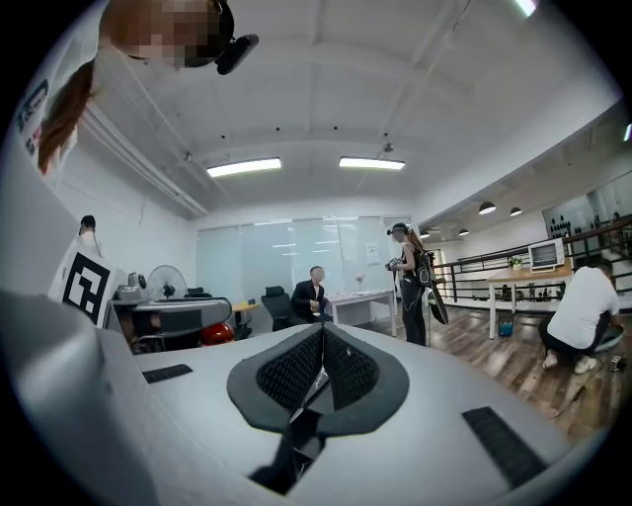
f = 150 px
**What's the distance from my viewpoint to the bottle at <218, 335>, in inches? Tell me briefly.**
The bottle at <218, 335> has a depth from the camera of 5.3 in.

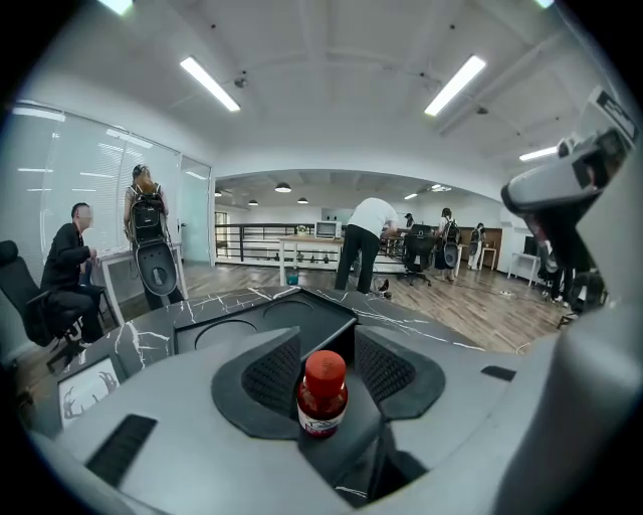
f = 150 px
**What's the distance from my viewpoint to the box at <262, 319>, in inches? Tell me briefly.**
The box at <262, 319> has a depth from the camera of 8.5 in.

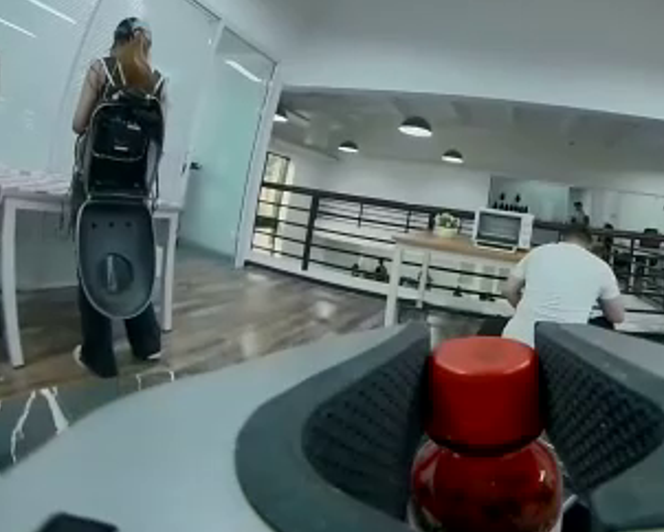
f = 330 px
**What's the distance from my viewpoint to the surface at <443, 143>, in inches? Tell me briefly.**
The surface at <443, 143> has a depth from the camera of 184.4 in.

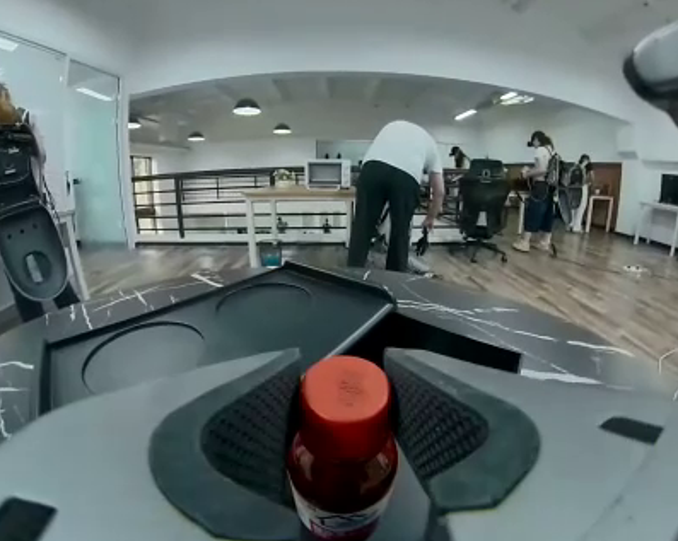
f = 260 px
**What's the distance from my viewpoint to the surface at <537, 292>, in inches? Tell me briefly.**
The surface at <537, 292> has a depth from the camera of 73.6 in.

